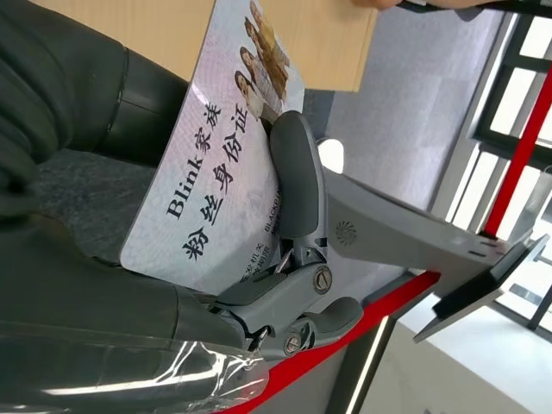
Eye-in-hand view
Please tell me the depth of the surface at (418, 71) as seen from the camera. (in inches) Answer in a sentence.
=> In this image, the depth of the surface at (418, 71) is roughly 90.7 in.
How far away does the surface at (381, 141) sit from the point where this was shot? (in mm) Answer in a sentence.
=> In this image, the depth of the surface at (381, 141) is roughly 2349 mm.
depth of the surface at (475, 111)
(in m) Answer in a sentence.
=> The distance from the camera to the surface at (475, 111) is 3.180 m.
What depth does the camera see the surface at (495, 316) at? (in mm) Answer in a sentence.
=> The surface at (495, 316) has a depth from the camera of 3356 mm.
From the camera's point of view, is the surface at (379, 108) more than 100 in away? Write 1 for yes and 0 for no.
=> 0
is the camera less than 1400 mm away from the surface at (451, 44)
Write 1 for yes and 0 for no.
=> 0
